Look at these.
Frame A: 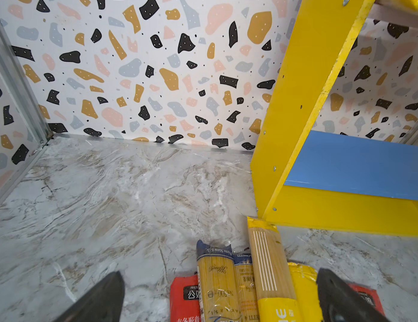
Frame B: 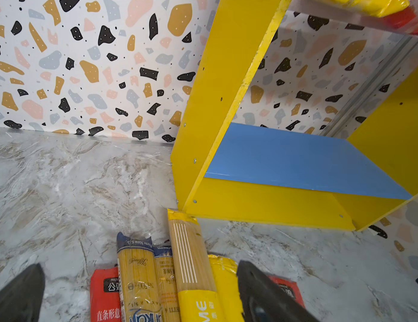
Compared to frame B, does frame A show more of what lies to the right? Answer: no
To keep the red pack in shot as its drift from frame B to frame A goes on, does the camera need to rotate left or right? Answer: right
